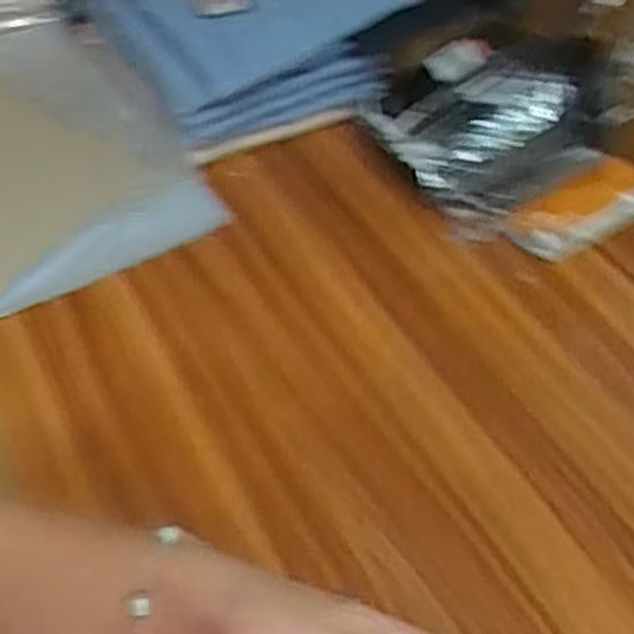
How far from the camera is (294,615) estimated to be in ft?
0.88

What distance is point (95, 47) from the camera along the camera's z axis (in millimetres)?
828

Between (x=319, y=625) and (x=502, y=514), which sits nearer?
(x=319, y=625)

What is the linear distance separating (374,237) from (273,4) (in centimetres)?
22.7

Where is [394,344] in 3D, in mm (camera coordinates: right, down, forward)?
(59, 20, 668)

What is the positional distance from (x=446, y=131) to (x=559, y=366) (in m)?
0.21

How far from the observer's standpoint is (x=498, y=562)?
0.59m

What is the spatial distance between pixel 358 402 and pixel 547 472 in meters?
0.14

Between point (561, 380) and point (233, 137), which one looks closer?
point (561, 380)

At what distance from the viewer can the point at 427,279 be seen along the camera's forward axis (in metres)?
0.70

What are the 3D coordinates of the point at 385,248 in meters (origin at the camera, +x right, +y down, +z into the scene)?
(0.055, -0.058, 0.703)

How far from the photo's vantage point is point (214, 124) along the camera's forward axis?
2.393 feet

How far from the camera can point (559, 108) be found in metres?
0.69

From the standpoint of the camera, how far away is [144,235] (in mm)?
701

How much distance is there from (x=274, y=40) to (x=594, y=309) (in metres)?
0.35

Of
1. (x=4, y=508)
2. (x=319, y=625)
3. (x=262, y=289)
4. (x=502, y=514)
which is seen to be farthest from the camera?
(x=262, y=289)

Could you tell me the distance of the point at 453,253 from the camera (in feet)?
2.36

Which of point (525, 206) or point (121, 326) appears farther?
point (525, 206)

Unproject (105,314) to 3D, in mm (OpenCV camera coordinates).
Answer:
(-169, -2, 641)

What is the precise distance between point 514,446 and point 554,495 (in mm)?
41

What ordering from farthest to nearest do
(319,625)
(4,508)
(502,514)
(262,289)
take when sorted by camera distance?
(262,289) > (502,514) > (4,508) > (319,625)

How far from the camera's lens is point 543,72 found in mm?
683

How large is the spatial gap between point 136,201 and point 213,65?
13.7 centimetres
